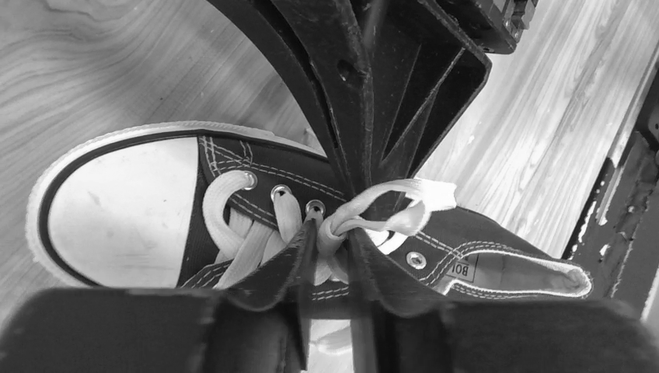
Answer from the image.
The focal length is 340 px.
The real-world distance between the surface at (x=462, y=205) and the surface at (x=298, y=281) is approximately 183mm.
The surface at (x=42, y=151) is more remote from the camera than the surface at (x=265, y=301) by 81mm.
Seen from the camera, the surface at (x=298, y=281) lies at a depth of 95mm.
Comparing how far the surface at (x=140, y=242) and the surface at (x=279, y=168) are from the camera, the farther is the surface at (x=279, y=168).
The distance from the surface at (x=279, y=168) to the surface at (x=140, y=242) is 64mm.
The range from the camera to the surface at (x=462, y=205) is 245mm.
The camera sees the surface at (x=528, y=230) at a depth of 271mm.
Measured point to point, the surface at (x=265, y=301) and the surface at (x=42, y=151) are 149mm apart.
